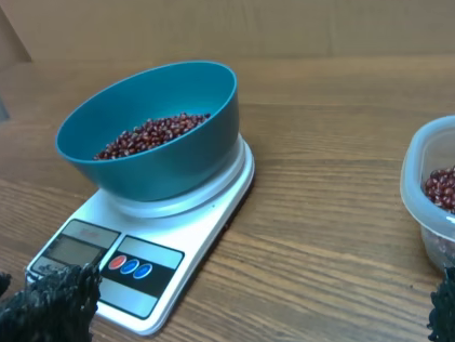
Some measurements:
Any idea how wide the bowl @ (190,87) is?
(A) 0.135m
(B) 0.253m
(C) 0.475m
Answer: (A) 0.135m
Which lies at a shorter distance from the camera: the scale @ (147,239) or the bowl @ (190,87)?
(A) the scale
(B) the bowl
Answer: (A) the scale
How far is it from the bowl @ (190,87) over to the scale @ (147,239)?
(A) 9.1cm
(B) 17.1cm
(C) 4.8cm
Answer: (B) 17.1cm
